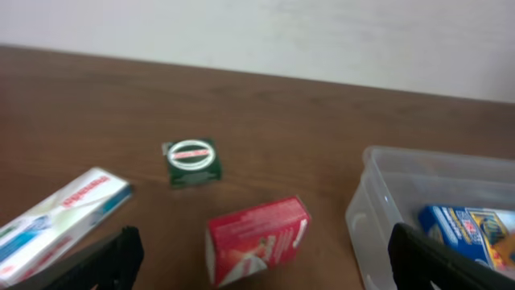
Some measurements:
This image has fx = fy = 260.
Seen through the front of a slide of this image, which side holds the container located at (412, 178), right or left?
Right.

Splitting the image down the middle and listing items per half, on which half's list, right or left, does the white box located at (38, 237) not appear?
Right.

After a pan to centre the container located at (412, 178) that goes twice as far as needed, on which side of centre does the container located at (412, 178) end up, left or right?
Left.

